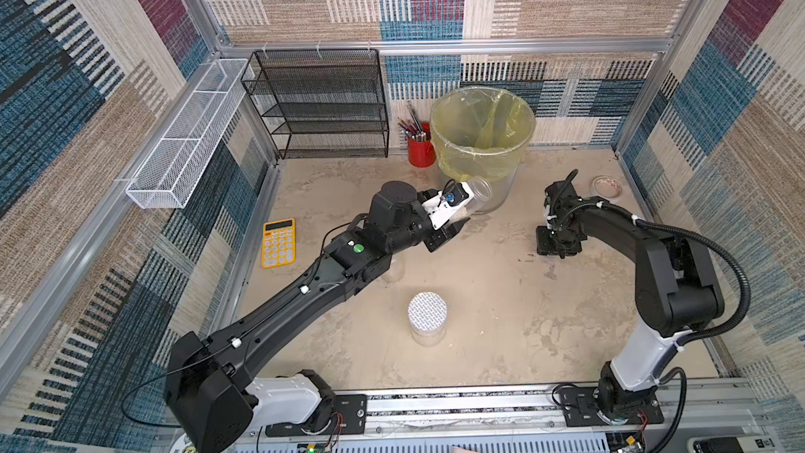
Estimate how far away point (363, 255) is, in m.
0.541
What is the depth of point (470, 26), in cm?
93.4
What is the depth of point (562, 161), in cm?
120.6
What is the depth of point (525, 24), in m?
0.937
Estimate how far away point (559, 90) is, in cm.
110.5
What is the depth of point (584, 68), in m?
1.045
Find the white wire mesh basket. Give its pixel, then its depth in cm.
(224, 84), 93.4 cm
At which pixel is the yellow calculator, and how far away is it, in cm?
(279, 237), 100.9 cm
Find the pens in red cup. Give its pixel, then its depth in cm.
(418, 133), 104.5 cm
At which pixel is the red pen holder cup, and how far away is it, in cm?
(422, 156), 117.8 cm
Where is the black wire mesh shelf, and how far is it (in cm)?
(314, 103), 112.3 cm
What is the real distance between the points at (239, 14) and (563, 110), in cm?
95.1
